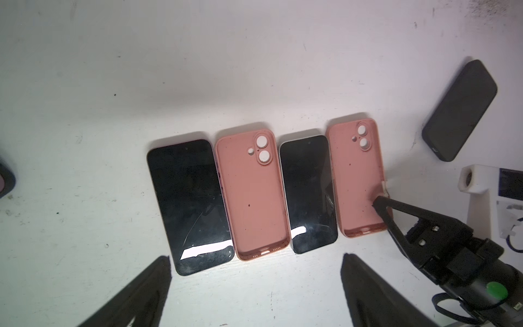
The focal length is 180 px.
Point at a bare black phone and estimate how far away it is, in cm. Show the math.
Position in the image: (189, 204)
Opposite edges: (177, 144), (205, 269)
Span in pixels = √((205 − 177)² + (269 − 144)²) = 128 px
Real span ≈ 14.7 cm
Depth = focal length × real span / span in pixels = 180 × 14.7 / 128 = 20.7 cm
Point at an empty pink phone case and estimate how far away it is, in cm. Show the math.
Position in the image: (250, 198)
Opposite edges: (242, 132), (266, 254)
Span in pixels = √((266 − 242)² + (254 − 132)²) = 124 px
Real span ≈ 15.4 cm
Depth = focal length × real span / span in pixels = 180 × 15.4 / 124 = 22.4 cm
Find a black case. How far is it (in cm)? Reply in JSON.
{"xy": [458, 110], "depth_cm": 29.8}
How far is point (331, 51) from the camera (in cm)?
24.8
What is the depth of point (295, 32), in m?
0.235
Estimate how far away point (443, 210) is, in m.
0.319
